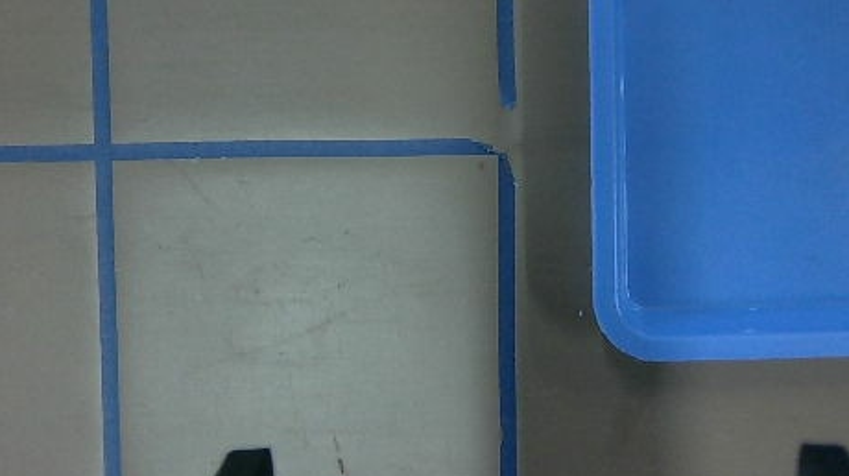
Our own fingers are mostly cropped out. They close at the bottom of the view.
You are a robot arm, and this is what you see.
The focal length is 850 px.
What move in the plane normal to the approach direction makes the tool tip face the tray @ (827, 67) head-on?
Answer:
Right: 202 mm, up: 69 mm.
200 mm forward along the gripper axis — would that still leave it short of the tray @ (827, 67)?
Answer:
Yes.
